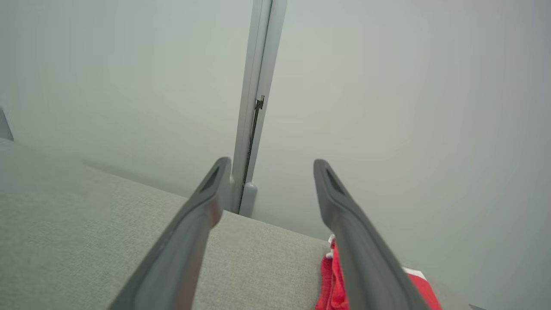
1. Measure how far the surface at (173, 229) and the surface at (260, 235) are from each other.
The distance is about 266 millimeters.
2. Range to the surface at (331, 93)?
455 millimeters, roughly.
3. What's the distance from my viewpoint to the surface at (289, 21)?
The surface at (289, 21) sits about 411 millimeters away.
